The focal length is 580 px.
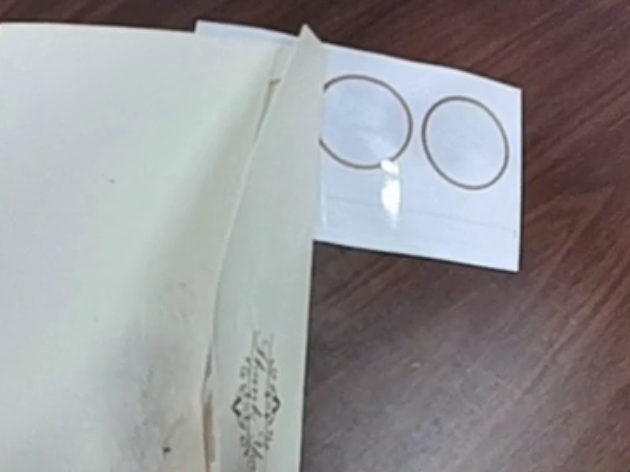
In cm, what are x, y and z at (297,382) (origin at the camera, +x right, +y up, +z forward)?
(-0.5, -4.1, 16.2)

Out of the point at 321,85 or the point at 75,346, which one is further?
the point at 321,85

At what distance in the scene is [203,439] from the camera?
155mm

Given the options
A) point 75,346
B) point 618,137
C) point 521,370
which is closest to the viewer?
point 75,346

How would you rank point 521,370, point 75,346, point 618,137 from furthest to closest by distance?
point 618,137, point 521,370, point 75,346

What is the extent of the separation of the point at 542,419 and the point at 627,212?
8.3cm

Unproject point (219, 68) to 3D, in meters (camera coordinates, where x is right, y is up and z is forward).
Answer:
(-0.030, 0.053, 0.179)

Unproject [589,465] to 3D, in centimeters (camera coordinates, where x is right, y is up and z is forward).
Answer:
(9.2, -7.7, 17.2)

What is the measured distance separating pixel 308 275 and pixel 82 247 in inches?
2.62

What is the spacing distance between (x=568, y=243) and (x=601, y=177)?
0.03 metres

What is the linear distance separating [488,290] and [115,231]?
11.5cm

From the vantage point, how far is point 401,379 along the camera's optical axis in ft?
0.55

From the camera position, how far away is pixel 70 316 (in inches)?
6.13

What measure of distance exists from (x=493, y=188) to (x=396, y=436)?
0.09 metres

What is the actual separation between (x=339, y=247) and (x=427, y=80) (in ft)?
0.21

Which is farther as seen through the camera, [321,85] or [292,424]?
[321,85]

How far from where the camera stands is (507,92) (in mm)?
195

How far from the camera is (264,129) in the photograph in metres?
0.18

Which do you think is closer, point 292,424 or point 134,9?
point 292,424

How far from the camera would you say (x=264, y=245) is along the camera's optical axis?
168 millimetres

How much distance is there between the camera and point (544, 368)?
0.18 meters

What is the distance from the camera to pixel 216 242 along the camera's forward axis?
0.17 metres

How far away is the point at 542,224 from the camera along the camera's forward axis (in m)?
0.19
